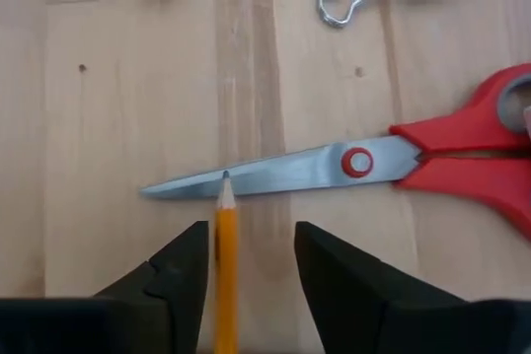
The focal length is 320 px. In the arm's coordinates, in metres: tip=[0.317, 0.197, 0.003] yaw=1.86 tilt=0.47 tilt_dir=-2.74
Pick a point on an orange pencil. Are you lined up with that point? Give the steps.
Orange pencil: at (227, 257)
Going straight down, the gripper lands at: (250, 232)
Offset right in the picture ≈ -0.008 m
Offset up in the picture ≈ -0.007 m
Picture right, in the arm's axes = (cos(yaw), sin(yaw)) = (cos(1.86), sin(1.86)) = (-0.285, 0.958)
Picture up, in the arm's axes = (-sin(yaw), cos(yaw)) = (-0.958, -0.285)
Move = offset right · picture right + offset up · picture up = -0.008 · (-0.285, 0.958) + (-0.007) · (-0.958, -0.285) = (0.009, -0.006) m
Goal = tip + move = (0.317, 0.197) + (0.009, -0.006) = (0.326, 0.191) m
Distance to move = √(0.009² + (-0.006)²) = 0.011 m
Lined up (within 0.02 m)? 0.011 < 0.02, so yes
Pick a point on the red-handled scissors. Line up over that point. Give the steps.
Red-handled scissors: at (417, 169)
Going straight down, the gripper lands at: (250, 232)
Offset right in the picture ≈ 0.059 m
Offset up in the picture ≈ 0.023 m
Picture right, in the arm's axes = (cos(yaw), sin(yaw)) = (cos(1.86), sin(1.86)) = (-0.285, 0.958)
Picture up, in the arm's axes = (-sin(yaw), cos(yaw)) = (-0.958, -0.285)
Move = offset right · picture right + offset up · picture up = 0.059 · (-0.285, 0.958) + 0.023 · (-0.958, -0.285) = (-0.039, 0.050) m
Goal = tip + move = (0.317, 0.197) + (-0.039, 0.050) = (0.278, 0.247) m
Distance to move = √((-0.039)² + 0.050²) = 0.063 m
Lined up before the move (within 0.02 m)? 0.063 ≥ 0.02, so no
